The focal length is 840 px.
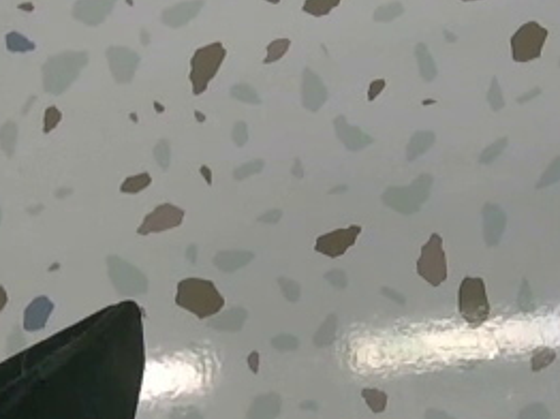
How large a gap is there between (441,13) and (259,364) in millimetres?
166

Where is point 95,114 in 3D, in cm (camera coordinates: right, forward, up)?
(-8.1, 38.7, 4.2)

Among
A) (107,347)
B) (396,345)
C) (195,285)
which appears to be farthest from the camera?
(195,285)

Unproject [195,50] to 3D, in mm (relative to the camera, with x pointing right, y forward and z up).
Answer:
(-36, 382, 70)

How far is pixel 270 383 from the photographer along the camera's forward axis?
1.110 ft

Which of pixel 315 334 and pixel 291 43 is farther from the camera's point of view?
pixel 291 43

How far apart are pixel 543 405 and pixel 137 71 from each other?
225 mm

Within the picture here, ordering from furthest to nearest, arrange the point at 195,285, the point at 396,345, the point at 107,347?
the point at 195,285 > the point at 396,345 > the point at 107,347

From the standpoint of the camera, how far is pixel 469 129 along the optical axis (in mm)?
343

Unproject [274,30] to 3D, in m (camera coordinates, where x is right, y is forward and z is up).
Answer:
(-0.002, 0.375, 0.078)

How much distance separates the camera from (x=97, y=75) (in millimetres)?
391

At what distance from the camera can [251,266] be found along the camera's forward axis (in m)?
0.352

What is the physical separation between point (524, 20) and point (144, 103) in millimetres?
169

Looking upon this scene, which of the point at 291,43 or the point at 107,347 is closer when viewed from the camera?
the point at 107,347

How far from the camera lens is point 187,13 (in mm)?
387

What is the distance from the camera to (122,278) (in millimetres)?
365

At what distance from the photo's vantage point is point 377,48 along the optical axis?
1.185 feet

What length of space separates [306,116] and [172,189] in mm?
65

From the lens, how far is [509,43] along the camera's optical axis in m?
0.347

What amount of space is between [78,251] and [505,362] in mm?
186

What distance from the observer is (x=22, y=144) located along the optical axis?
392mm

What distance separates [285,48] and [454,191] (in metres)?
0.099
